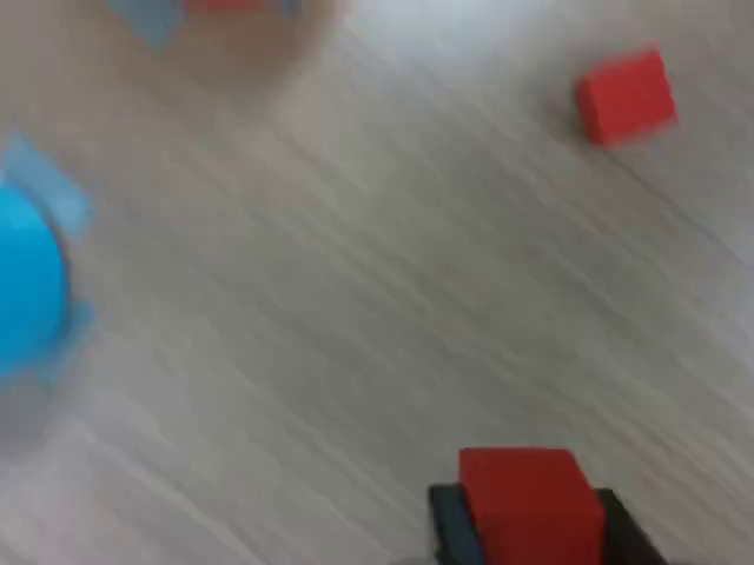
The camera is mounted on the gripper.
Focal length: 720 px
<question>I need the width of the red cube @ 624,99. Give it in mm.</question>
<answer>31mm.</answer>
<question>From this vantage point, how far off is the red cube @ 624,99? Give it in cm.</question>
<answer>24.8cm.</answer>
